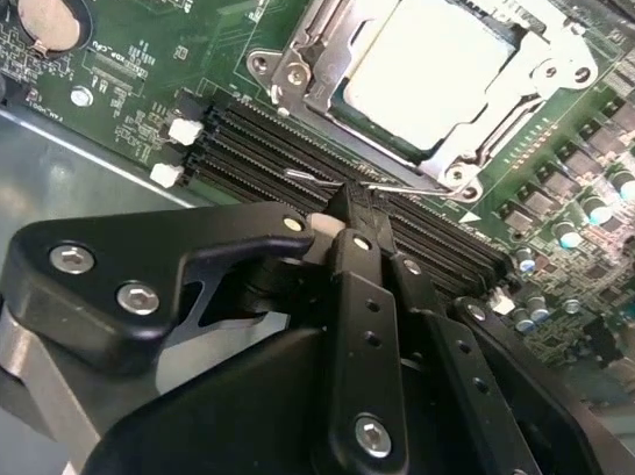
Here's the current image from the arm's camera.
Farther one, the cpu at (437,63) or the spot at pixel (204,463)? Tell me briefly.
Answer: The cpu at (437,63), I'd say.
Is the spot at pixel (626,174) located more distant from the camera compared to the spot at pixel (513,391)?
Answer: Yes
How far into the scene is the spot at pixel (391,112), counting from the camera? Tell me briefly.
Answer: 15.8 centimetres or so.
The spot at pixel (237,63) is how far from the camera? Tell me briefly.
Answer: About 16.0 centimetres.
Checking: how far is the spot at pixel (415,157) from my camera right now? Tell me briefly.
Answer: Depth: 17.2 centimetres.
The spot at pixel (319,66) is how far from the camera? Tell me briefly.
Answer: It's about 15.2 centimetres away.
